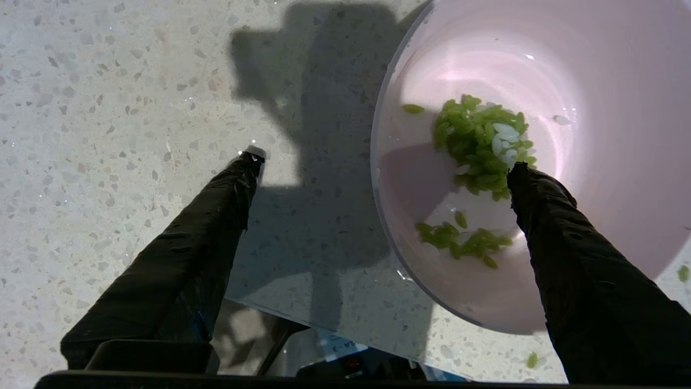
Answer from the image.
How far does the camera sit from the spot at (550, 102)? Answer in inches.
About 5.8 inches.
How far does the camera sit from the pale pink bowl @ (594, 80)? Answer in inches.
About 5.2 inches.
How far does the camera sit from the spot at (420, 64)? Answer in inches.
About 5.9 inches.
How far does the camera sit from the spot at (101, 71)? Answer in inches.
About 5.2 inches.
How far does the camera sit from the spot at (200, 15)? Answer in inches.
About 5.4 inches.
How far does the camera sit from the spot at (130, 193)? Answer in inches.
About 5.5 inches.
